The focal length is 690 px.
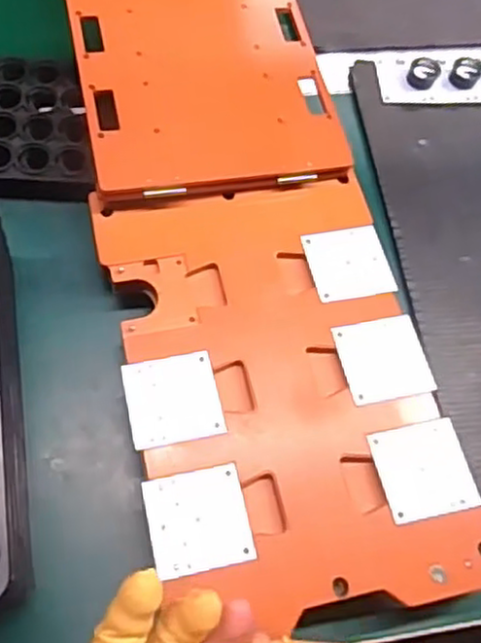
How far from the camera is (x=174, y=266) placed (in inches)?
15.65

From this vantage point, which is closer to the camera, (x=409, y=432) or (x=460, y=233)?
(x=409, y=432)

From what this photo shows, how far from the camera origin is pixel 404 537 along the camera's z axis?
1.189 ft

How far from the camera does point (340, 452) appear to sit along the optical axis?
0.37 metres

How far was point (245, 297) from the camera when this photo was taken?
1.304 ft

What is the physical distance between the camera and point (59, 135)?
1.403 feet

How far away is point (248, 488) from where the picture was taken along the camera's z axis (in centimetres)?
35.9

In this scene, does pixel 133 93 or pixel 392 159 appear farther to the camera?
pixel 392 159

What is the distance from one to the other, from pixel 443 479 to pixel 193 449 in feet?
0.42

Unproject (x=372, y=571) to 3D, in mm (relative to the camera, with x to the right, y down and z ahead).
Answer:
(62, 117, 354)

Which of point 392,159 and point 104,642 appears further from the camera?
point 392,159

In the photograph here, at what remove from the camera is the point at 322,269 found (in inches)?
16.15

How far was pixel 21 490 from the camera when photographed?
370mm

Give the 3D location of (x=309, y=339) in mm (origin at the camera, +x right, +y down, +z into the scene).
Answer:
(38, 9, 393)

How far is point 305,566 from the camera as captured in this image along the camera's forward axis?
1.146 ft

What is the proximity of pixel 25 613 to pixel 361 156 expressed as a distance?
0.35 m

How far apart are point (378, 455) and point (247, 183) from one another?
173 mm

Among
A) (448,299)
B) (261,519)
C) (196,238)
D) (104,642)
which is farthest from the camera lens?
(448,299)

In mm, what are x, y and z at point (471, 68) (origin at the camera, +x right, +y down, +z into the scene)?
(171, -189, 504)

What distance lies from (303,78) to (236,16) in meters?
0.06

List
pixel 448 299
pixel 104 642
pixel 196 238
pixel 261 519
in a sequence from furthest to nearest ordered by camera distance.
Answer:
1. pixel 448 299
2. pixel 196 238
3. pixel 261 519
4. pixel 104 642

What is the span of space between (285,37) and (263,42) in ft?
0.06

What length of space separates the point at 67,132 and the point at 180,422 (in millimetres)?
202
